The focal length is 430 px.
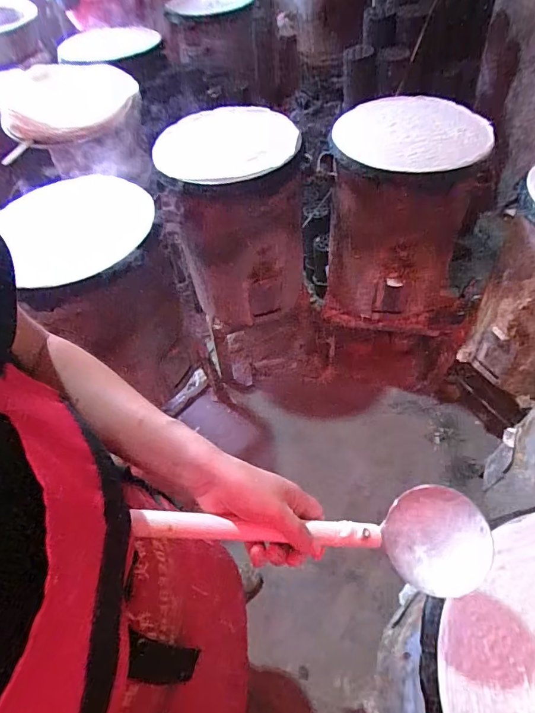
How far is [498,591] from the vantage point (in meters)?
0.470

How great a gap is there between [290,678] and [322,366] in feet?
3.136

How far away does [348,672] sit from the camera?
1.054 metres

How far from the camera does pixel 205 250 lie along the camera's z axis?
117.8cm

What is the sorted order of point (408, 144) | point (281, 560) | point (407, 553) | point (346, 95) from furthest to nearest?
point (346, 95) > point (408, 144) > point (407, 553) > point (281, 560)

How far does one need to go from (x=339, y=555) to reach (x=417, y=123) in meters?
1.162

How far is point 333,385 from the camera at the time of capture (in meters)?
1.582

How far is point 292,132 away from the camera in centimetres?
112.6

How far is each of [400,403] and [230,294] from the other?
0.714 metres

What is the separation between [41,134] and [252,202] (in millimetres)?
603

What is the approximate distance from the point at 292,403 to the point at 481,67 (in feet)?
4.966

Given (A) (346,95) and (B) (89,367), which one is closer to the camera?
(B) (89,367)

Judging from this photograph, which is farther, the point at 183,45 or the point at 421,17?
the point at 183,45

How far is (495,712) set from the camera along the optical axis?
0.407 metres

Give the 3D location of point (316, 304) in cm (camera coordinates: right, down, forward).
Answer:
(20.1, -21.6, 176.3)

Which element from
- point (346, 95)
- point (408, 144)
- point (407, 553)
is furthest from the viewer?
point (346, 95)

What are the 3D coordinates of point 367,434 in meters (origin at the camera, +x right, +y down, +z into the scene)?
(0.346, 0.270, 1.482)

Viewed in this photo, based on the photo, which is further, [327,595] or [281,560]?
[327,595]

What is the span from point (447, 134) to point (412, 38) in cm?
90.4

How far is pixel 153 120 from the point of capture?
130.7cm

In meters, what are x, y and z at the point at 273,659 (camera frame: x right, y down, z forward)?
(0.014, 0.778, 1.099)

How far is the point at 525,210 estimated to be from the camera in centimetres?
89.1

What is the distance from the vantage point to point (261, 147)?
121.1 centimetres
